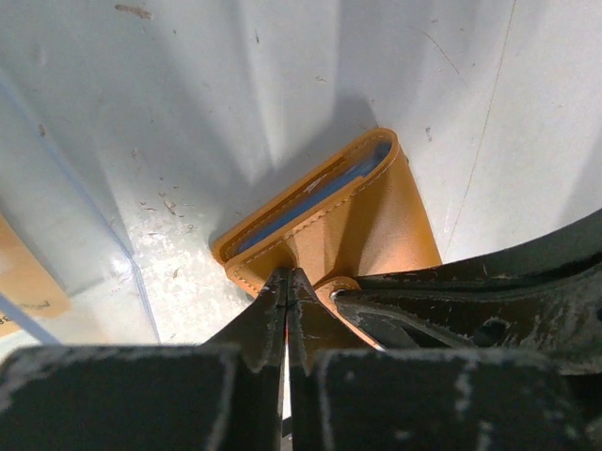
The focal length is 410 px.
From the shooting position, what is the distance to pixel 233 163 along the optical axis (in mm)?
126

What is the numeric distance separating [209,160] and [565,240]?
9.5 centimetres

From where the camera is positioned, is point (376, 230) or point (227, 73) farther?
point (376, 230)

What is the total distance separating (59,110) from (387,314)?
113 mm

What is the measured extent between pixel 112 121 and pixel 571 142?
214 millimetres

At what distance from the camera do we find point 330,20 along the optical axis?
0.111 meters

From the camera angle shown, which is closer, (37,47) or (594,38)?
(37,47)

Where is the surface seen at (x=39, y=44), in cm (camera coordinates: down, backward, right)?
(-3.9, -8.5, -5.6)

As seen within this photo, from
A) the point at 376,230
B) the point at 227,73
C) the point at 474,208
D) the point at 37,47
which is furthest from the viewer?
the point at 474,208

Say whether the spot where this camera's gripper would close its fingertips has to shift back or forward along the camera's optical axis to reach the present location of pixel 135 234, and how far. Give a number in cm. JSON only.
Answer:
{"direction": "back", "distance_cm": 2.4}

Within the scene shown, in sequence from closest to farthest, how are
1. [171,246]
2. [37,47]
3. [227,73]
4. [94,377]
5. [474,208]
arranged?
1. [94,377]
2. [37,47]
3. [227,73]
4. [171,246]
5. [474,208]

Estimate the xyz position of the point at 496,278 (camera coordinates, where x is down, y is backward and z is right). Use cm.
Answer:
(1.4, -10.8, 5.2)

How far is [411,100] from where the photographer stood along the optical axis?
5.61 inches

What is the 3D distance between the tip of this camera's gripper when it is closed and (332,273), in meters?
0.021

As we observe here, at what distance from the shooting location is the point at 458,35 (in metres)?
0.134

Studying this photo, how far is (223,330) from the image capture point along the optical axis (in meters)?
0.088

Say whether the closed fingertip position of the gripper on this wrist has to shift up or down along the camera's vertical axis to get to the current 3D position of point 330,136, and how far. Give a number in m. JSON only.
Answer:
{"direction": "up", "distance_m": 0.049}

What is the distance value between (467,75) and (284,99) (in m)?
0.073

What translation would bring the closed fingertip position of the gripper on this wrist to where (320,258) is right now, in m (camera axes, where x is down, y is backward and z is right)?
(-0.007, -0.002, 0.012)

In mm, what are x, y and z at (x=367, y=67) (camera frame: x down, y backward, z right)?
(-49, -126, 21)

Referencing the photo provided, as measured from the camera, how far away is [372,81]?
130 millimetres

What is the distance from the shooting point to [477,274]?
0.381 ft

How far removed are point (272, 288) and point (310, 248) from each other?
32 millimetres

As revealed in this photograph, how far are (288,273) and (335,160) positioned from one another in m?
0.042

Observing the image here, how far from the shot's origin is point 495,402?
32mm

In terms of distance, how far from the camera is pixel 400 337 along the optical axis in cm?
14.2
